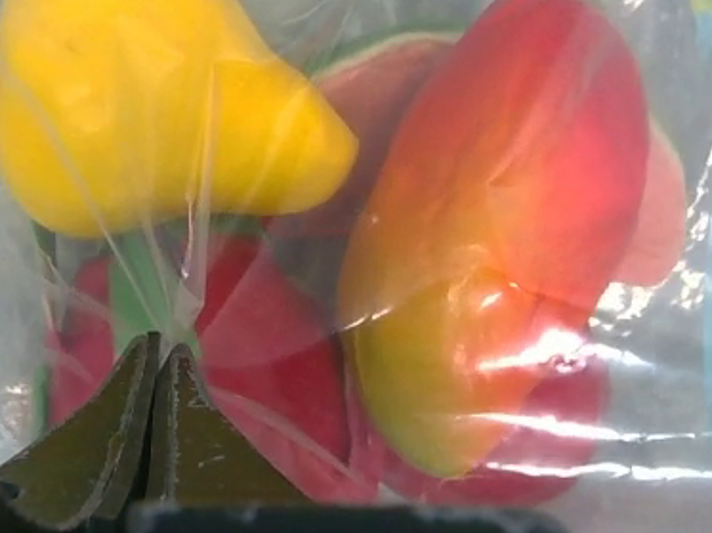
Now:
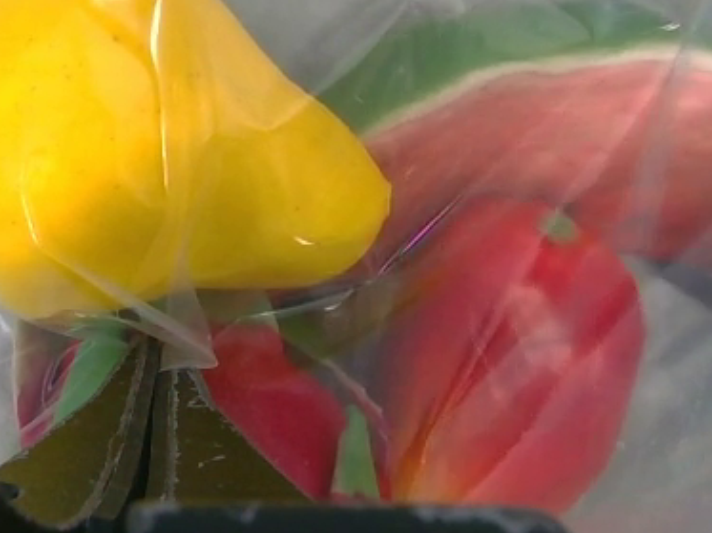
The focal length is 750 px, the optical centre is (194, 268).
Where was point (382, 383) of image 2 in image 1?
moved
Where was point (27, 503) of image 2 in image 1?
on the gripper
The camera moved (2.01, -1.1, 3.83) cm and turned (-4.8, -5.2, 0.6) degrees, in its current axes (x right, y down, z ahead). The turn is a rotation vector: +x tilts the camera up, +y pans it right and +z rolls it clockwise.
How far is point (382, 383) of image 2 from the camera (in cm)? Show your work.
In image 1: it moved, so can't triangulate
Depth: about 17.3 cm
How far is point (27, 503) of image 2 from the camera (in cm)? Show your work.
In image 1: it moves with the camera, so can't triangulate
Depth: about 7.2 cm
